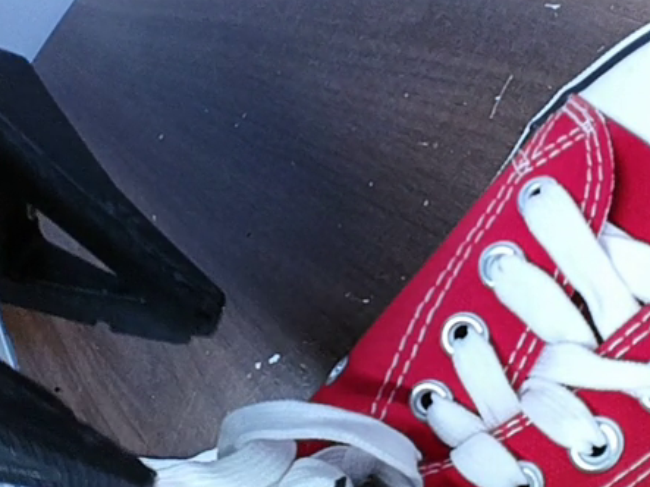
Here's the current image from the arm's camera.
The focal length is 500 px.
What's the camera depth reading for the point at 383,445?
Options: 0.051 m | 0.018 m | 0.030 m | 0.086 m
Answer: 0.086 m
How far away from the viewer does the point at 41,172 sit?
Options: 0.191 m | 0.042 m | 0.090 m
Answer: 0.090 m
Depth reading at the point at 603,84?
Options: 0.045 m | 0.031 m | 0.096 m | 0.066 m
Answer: 0.096 m
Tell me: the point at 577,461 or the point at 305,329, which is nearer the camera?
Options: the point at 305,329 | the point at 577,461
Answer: the point at 577,461
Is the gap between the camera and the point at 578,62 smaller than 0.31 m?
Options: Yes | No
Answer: Yes
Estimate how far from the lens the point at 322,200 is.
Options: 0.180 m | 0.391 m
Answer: 0.180 m
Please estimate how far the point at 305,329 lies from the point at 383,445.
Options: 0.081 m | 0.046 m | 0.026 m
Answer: 0.081 m
